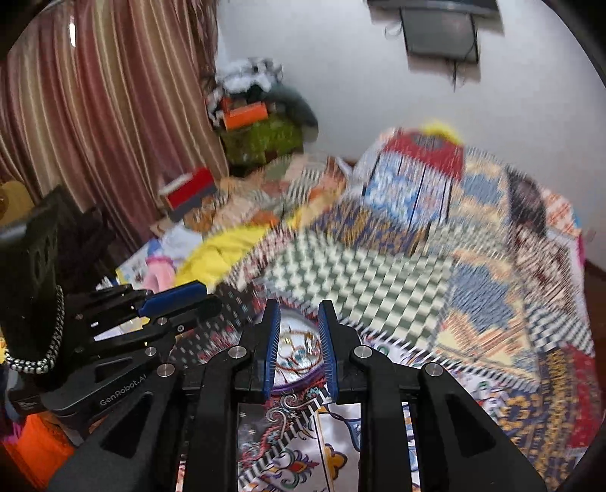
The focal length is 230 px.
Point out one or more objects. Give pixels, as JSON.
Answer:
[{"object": "silver bead chain", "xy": [53, 341]}, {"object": "striped curtain", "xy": [95, 114]}, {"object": "reddish beaded strand", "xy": [300, 368]}, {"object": "black stand", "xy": [34, 265]}]

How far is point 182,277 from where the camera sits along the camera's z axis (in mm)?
478

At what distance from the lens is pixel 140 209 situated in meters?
1.370

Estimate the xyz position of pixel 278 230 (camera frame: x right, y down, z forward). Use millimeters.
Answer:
(-33, -37, 442)

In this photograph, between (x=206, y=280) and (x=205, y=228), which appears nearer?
(x=206, y=280)

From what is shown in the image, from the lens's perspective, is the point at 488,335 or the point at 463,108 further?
the point at 463,108

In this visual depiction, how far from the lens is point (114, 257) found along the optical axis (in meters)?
1.338

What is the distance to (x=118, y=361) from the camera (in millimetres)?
88

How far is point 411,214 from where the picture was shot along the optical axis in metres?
0.487

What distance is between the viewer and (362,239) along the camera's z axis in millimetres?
458

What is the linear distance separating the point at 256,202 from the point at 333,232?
459mm

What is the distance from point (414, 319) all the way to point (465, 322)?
0.246 ft

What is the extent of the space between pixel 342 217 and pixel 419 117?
1.101 m

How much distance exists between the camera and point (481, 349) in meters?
0.188

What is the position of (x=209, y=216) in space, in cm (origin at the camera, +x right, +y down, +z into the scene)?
(-31.1, -12.3, 80.0)

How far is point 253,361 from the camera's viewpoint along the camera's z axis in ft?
0.247

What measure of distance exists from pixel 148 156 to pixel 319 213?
144.6cm
